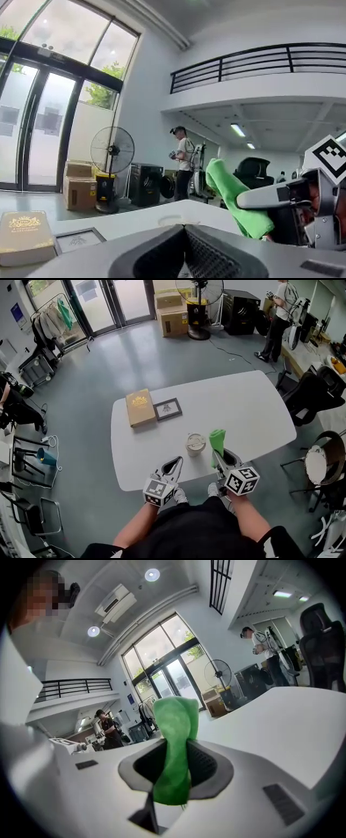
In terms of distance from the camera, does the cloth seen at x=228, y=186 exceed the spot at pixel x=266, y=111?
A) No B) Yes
A
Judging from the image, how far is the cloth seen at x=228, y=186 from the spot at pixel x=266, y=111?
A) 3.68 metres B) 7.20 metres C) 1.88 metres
A
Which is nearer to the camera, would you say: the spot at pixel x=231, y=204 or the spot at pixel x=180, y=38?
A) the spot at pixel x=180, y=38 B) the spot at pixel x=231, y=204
B
